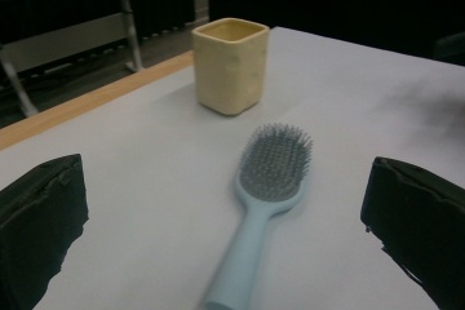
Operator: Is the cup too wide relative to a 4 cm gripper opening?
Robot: Yes.
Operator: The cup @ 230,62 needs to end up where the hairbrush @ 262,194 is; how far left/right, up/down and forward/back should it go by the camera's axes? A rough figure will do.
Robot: 2 cm right / 15 cm down / 8 cm back.
